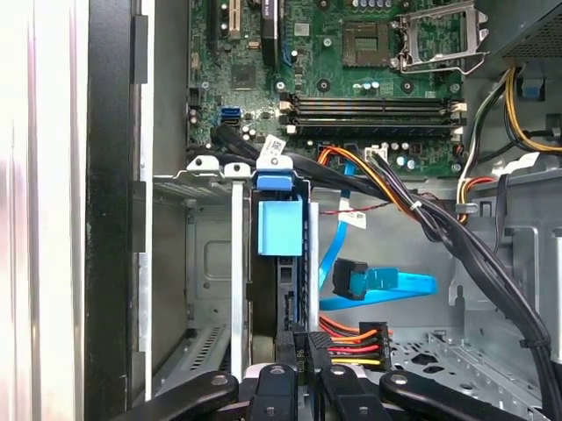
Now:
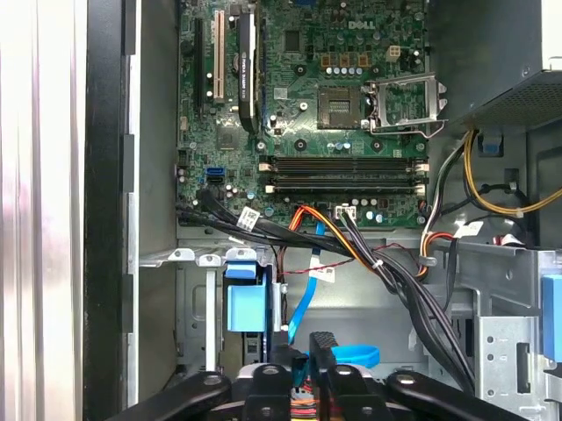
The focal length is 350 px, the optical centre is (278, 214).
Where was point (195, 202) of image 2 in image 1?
[208, 145]
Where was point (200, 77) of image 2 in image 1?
[214, 12]
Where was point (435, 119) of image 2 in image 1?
[474, 52]
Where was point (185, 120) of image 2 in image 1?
[197, 58]
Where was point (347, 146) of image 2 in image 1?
[375, 85]
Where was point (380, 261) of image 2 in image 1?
[419, 203]
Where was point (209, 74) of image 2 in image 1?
[224, 6]
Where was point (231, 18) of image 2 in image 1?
out of view
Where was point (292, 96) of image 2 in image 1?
[315, 32]
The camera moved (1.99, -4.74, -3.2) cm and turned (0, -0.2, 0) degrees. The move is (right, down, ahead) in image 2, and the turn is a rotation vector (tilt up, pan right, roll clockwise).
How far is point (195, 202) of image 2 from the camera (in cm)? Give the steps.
Match in image 1: (208, 145)
Lens distortion: small
Without the rotation = (208, 145) rotated by (0, 0.2, 0) degrees = (209, 145)
Parallax in y = 145 - 202 = -57 px
Pixels from centre = 145 - 214 = -69 px
Depth = (focal length × move down - pixels from centre × move ahead) / parallax = (350 × (-4.74) - (-69) × (-3.2)) / (-57) = (-1659 - 220.8) / (-57) = -1879.8 / (-57) = 33.0 cm
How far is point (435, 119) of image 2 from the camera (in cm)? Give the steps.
Match in image 1: (474, 52)
Lens distortion: small
Without the rotation = (474, 52) rotated by (0, 0.2, 0) degrees = (476, 52)
Parallax in y = 52 - 119 = -67 px
Pixels from centre = 52 - 214 = -162 px
Depth = (focal length × move down - pixels from centre × move ahead) / parallax = (350 × (-4.74) - (-162) × (-3.2)) / (-67) = (-1659 - 518.4) / (-67) = -2177.4 / (-67) = 32.5 cm
